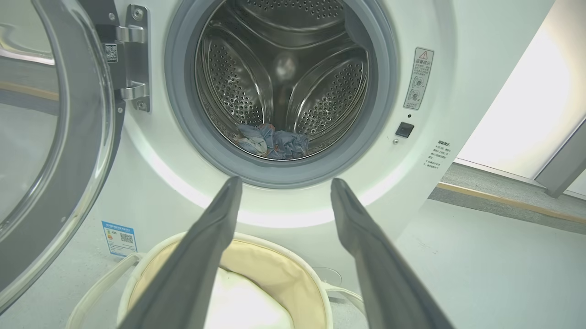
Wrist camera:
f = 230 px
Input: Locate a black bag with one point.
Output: not in the image
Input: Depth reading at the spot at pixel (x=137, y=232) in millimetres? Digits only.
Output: 469
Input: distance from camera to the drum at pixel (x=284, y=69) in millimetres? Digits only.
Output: 641
